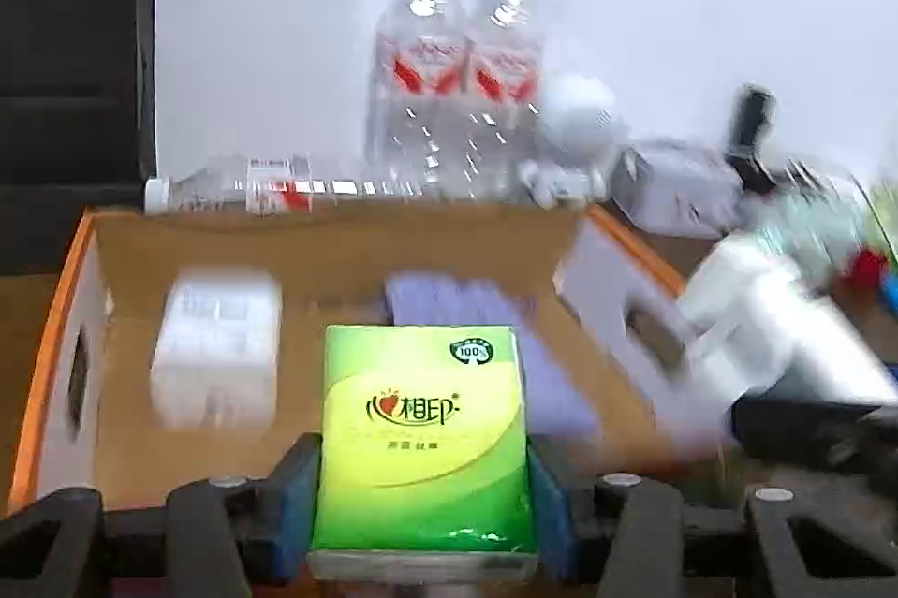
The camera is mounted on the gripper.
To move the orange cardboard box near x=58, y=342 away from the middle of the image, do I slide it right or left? left
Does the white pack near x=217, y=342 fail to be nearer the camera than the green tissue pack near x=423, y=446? yes
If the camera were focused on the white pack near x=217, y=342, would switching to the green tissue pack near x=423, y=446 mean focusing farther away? no
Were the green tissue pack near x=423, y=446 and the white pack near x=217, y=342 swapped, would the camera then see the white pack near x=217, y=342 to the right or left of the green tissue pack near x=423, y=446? right
